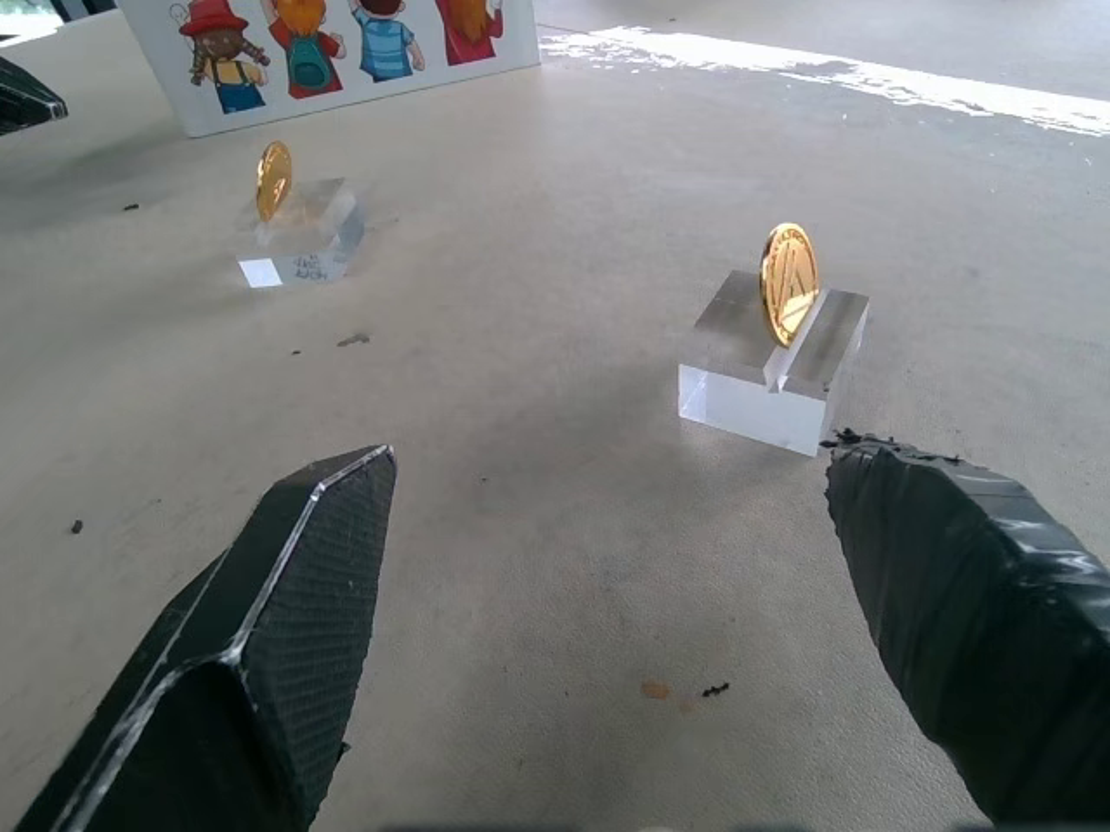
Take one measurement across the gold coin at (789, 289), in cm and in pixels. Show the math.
Actual size: about 2.3 cm
Edge pixels: (784, 224), (794, 334)
Size in pixels = sqrt((794 - 784)^2 + (334 - 224)^2) = 110 px
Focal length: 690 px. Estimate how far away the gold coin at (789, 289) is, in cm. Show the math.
Distance from the camera = focal length * actual size / size in pixels = 690 * 2.3 / 110 = 14.4 cm
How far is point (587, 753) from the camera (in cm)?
10.9
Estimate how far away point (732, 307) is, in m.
0.155
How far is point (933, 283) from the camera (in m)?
0.178
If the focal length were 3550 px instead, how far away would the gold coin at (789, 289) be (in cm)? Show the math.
Distance from the camera = focal length * actual size / size in pixels = 3550 * 2.3 / 110 = 74.2 cm
